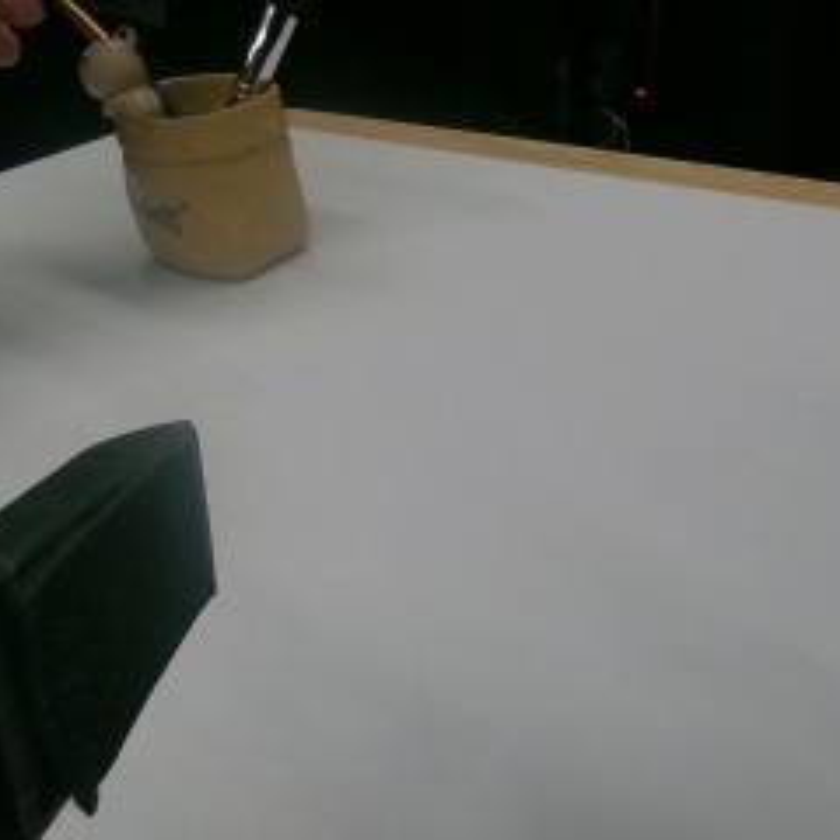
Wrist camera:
Would the tan cup go between two walls 4 centimetres apart?
Answer: no
